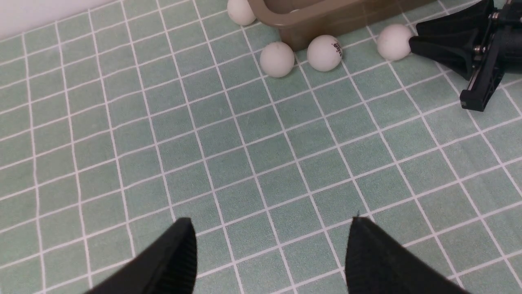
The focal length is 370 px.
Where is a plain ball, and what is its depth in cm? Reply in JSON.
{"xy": [276, 59], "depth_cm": 40.7}
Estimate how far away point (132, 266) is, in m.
0.09
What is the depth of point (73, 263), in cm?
37.5
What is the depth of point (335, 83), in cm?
42.6
